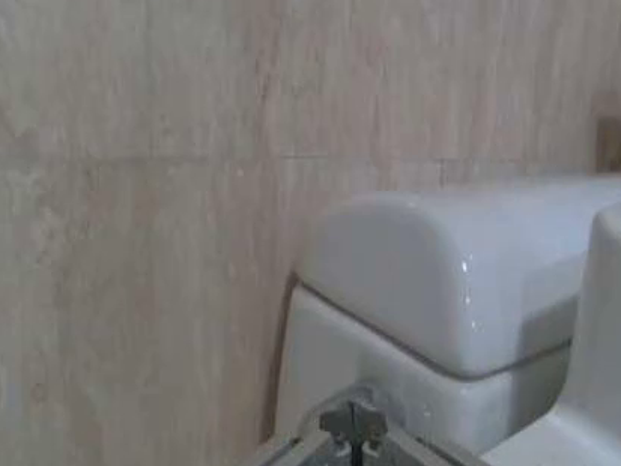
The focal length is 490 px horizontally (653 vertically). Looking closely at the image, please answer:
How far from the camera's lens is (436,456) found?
0.145m

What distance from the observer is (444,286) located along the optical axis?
0.812 ft

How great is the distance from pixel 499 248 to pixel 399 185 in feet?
0.638

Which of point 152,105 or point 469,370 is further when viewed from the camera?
point 152,105

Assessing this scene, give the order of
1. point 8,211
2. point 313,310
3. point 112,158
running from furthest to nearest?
1. point 313,310
2. point 112,158
3. point 8,211

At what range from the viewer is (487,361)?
0.781 feet

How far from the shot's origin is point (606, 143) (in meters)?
0.718

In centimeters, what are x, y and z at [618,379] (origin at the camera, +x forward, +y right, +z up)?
(20.0, 13.2, -4.7)

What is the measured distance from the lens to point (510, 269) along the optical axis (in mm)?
255

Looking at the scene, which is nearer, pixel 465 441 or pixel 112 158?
pixel 465 441

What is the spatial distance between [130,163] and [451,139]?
0.315m

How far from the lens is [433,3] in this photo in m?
0.445

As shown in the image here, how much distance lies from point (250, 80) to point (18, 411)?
0.667 feet

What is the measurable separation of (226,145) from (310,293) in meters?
0.094

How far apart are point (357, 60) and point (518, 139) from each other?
0.265 metres

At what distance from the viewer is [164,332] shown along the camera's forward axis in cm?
31.9

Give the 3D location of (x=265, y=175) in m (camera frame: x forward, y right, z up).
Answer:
(0.355, -0.031, 0.031)

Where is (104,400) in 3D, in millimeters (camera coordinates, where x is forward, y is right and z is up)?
(299, -124, -76)

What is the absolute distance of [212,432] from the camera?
0.347 metres

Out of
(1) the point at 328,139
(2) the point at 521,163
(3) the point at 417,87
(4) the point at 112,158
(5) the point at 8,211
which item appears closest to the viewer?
(5) the point at 8,211

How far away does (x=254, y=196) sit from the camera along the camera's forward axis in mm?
351

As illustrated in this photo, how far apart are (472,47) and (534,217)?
240 millimetres

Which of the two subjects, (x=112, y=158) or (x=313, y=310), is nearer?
(x=112, y=158)
